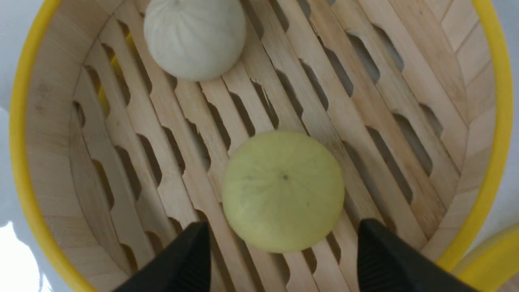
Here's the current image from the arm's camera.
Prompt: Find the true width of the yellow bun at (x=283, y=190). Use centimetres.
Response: 5.5 cm

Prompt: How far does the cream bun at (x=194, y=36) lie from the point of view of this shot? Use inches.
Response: 7.0 in

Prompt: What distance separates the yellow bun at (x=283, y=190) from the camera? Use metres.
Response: 0.157 m

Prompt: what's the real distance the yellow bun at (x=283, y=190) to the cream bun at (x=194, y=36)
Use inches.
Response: 3.4 in

